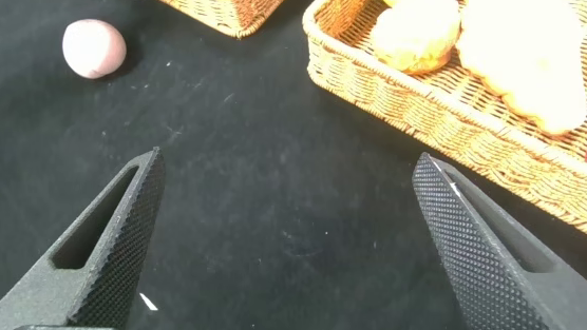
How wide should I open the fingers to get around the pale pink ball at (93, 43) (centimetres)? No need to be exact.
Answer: 7 cm
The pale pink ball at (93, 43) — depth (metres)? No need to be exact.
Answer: 0.38 m
